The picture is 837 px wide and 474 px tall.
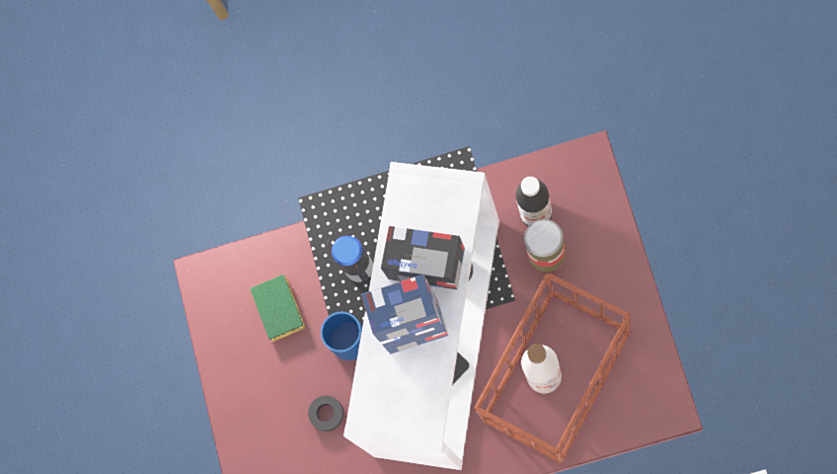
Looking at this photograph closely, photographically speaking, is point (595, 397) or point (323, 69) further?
point (323, 69)

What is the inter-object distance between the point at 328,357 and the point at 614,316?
512 mm

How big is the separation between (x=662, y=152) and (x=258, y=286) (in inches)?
45.81

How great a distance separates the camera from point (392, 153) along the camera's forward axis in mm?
3509

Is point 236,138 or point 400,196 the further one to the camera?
point 236,138

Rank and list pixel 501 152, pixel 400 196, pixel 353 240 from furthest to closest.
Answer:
pixel 501 152, pixel 353 240, pixel 400 196

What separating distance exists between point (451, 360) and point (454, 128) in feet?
4.15

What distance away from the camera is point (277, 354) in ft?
8.76

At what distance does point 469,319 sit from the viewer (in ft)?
8.60

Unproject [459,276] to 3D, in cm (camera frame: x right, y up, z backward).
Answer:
(6.5, -6.1, -234.8)

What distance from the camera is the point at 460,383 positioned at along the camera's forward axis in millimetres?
2594

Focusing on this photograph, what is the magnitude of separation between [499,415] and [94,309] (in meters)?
1.30

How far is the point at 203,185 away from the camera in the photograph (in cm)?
355.2

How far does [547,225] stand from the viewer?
2536mm

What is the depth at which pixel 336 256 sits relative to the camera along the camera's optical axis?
2.56 meters

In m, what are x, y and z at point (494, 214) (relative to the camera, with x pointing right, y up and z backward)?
(0.134, 0.039, -2.599)

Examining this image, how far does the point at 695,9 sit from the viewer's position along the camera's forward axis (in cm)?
349.8
